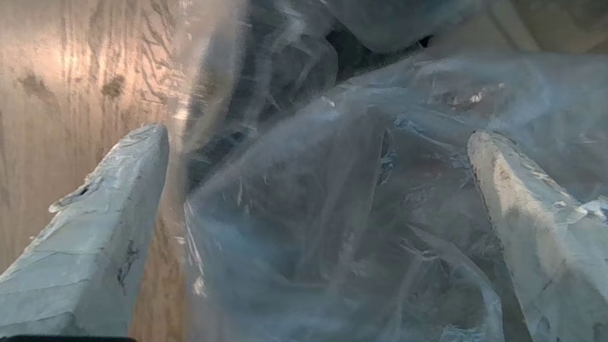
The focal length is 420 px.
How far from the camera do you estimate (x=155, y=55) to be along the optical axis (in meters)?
0.478

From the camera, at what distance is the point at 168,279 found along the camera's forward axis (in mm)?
544

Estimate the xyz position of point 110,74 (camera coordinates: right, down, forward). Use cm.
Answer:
(-24.3, -12.0, 50.7)

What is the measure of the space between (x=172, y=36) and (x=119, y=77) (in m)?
0.095

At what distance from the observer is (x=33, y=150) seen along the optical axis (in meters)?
0.582

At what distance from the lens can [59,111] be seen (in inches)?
21.60

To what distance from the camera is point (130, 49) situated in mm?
488

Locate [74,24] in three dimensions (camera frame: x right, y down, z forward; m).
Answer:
(-0.291, -0.185, 0.510)

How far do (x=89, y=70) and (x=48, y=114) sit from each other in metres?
0.101

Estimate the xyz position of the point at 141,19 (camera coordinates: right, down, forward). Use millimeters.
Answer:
(-190, -177, 475)

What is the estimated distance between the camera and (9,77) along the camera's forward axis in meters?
0.569

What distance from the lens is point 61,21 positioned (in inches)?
20.31

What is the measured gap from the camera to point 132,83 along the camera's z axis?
1.633ft

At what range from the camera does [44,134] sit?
567 millimetres
